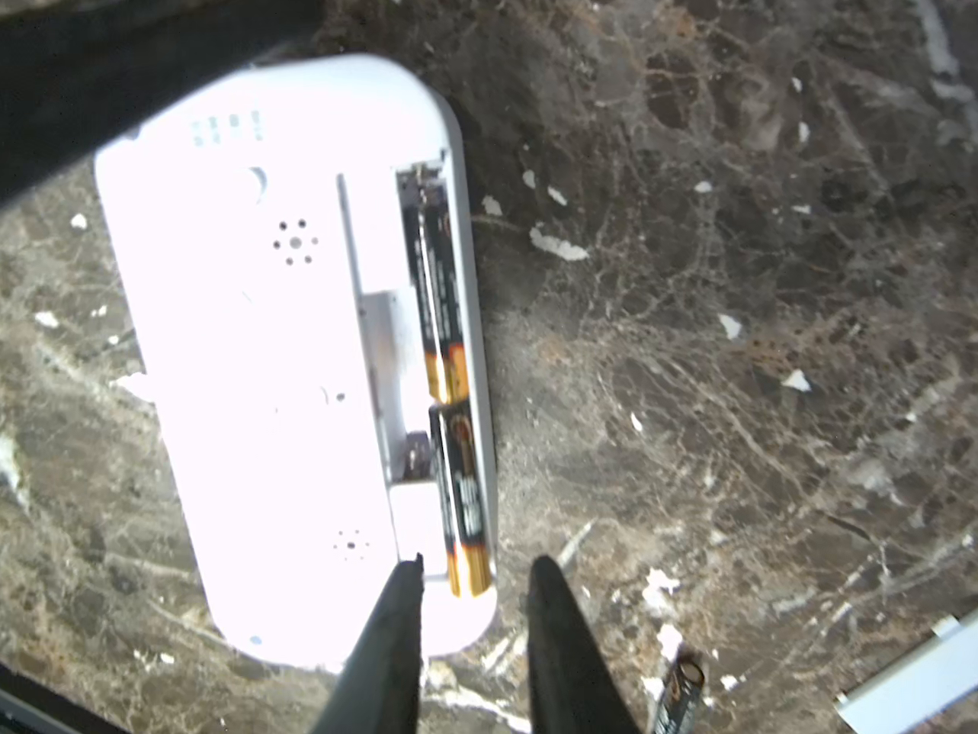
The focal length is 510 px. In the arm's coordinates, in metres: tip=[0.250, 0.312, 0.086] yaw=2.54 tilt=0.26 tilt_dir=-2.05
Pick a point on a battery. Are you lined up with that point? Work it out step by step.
Battery: at (461, 503)
Where the gripper would land: (474, 501)
Offset right in the picture ≈ -0.002 m
Offset up in the picture ≈ 0.000 m
Picture right, in the arm's axes = (cos(yaw), sin(yaw)) = (cos(2.54), sin(2.54)) = (-0.824, 0.566)
Picture up, in the arm's axes = (-sin(yaw), cos(yaw)) = (-0.566, -0.824)
Move = offset right × picture right + offset up × picture up = -0.002 × (-0.824, 0.566) + 0.000 × (-0.566, -0.824) = (0.002, -0.001) m
New position = tip + move = (0.250, 0.312) + (0.002, -0.001) = (0.252, 0.311) m
Distance to move = √(0.002² + (-0.001)²) = 0.002 m
Lined up (within 0.02 m)? 0.002 < 0.02, so yes
